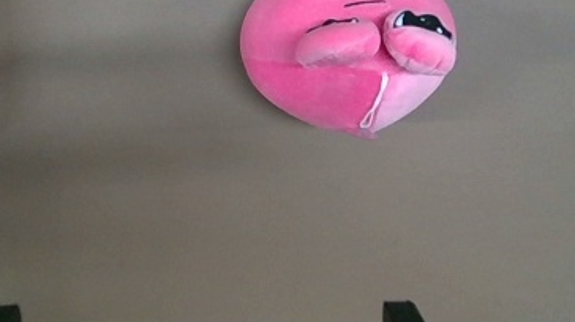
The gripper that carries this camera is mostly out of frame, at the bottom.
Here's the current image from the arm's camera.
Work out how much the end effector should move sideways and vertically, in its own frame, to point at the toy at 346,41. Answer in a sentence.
Aligning the claw with the toy at 346,41 in the tool frame takes 8.5 centimeters right and 6.4 centimeters up.
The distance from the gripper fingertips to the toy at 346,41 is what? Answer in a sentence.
Measured from the fingertips, the toy at 346,41 is 29.0 centimeters away.
